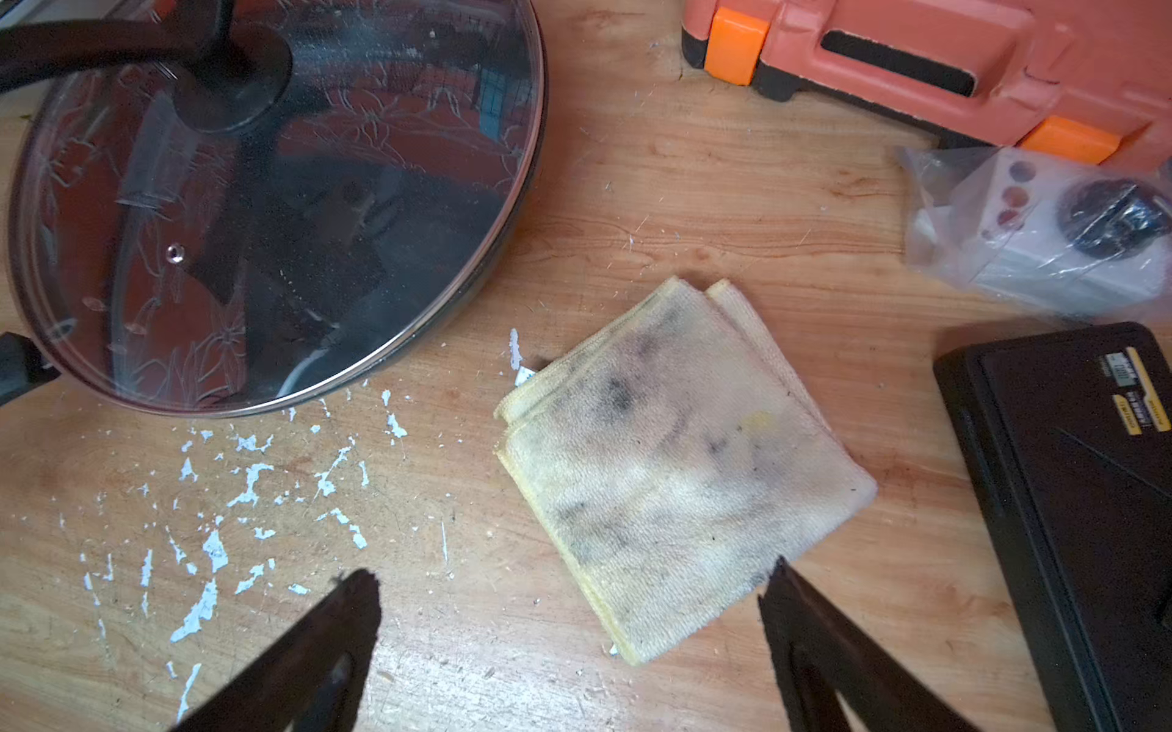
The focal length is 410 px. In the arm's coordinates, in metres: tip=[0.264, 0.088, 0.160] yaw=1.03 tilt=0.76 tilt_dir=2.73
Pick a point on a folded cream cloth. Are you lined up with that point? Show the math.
Folded cream cloth: pixel (680, 468)
Where the gripper would land if lowered straight down: (605, 530)
Error right in the picture ≈ 0.043 m
Error up in the picture ≈ 0.032 m
Picture right, in the arm's axes = (cos(yaw), sin(yaw)) = (cos(1.03), sin(1.03)) = (0.515, 0.857)
Picture up, in the arm's axes = (-sin(yaw), cos(yaw)) = (-0.857, 0.515)
Move = error right × picture right + error up × picture up = 0.043 × (0.515, 0.857) + 0.032 × (-0.857, 0.515) = (-0.005, 0.053) m
Goal = tip + move = (0.264, 0.088) + (-0.005, 0.053) = (0.259, 0.141) m
Length of the move = √((-0.005)² + 0.053²) = 0.053 m
Lined up (within 0.02 m)? 0.053 ≥ 0.02, so no
